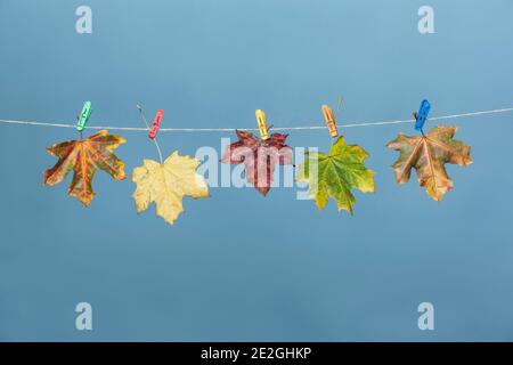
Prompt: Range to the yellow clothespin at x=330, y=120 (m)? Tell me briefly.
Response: That's 1.40 metres.

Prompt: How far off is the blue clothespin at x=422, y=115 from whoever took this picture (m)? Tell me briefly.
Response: Roughly 1.40 metres.

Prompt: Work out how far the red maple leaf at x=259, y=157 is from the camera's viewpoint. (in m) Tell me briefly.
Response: The red maple leaf at x=259, y=157 sits about 1.42 metres away.

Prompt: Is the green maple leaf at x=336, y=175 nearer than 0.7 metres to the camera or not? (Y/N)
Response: N.

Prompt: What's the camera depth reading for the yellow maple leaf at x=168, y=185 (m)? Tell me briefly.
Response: Looks like 1.42 metres.

